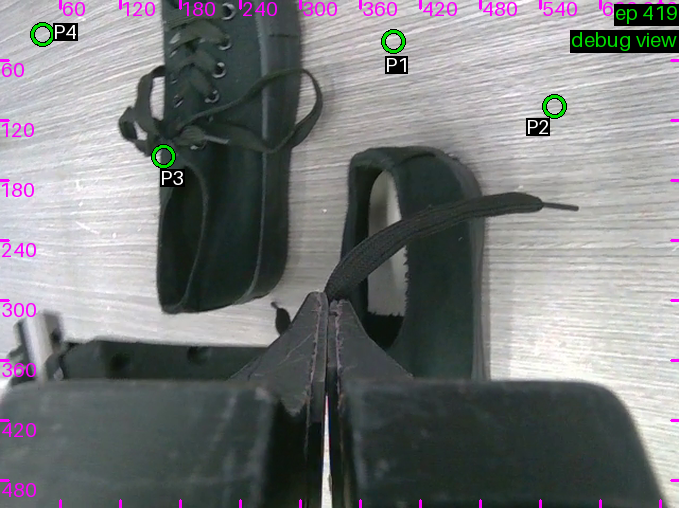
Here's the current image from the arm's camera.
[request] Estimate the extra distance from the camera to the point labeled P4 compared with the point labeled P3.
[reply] 5.6 in
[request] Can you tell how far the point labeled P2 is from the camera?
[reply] 8.7 in
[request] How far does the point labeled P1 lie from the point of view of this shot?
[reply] 10.1 in
